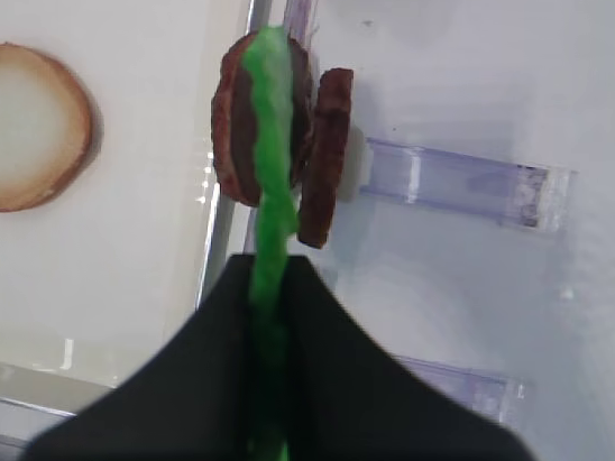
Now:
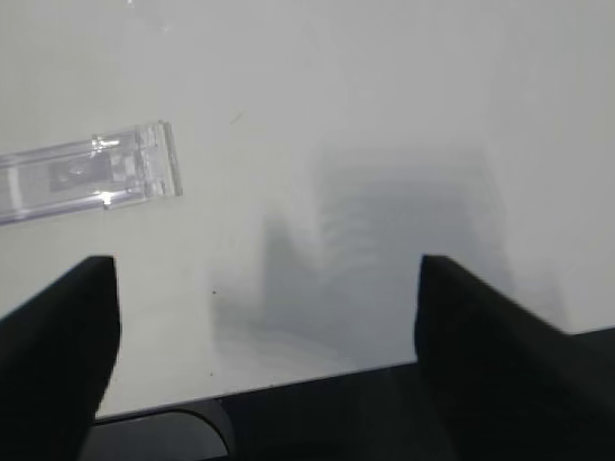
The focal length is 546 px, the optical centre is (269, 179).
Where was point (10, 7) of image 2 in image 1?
[441, 232]
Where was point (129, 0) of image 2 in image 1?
[544, 262]
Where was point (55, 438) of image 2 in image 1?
on the gripper
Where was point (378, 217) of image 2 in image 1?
out of view
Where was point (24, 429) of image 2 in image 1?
on the gripper
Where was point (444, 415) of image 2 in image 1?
on the gripper
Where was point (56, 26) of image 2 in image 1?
[474, 262]
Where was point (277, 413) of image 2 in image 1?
out of view
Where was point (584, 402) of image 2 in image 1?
on the gripper
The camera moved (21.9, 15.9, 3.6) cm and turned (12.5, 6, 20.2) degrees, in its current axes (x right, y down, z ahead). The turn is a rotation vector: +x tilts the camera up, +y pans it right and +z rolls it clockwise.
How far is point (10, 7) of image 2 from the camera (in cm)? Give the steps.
Same point in image 1: (441, 232)
Lens distortion: small
With the camera's turn undone = (441, 232) rotated by (-12.5, -6, -20.2) degrees = (414, 297)
Disparity in x = 414 − 10 = 404 px
Pixels from centre = 414 − 269 = 145 px
Depth = (focal length × move right − pixels from centre × move ahead) / disparity = (546 × 21.9 − 145 × 3.6) / 404 = (11957.4 − 522) / 404 = 11435.4 / 404 = 28.3 cm
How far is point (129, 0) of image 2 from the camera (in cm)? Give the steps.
Same point in image 1: (544, 262)
Lens distortion: small
With the camera's turn undone = (544, 262) rotated by (-12.5, -6, -20.2) degrees = (517, 288)
Disparity in x = 517 − 129 = 388 px
Pixels from centre = 517 − 269 = 248 px
Depth = (focal length × move right − pixels from centre × move ahead) / disparity = (546 × 21.9 − 248 × 3.6) / 388 = (11957.4 − 892.8) / 388 = 11064.6 / 388 = 28.5 cm
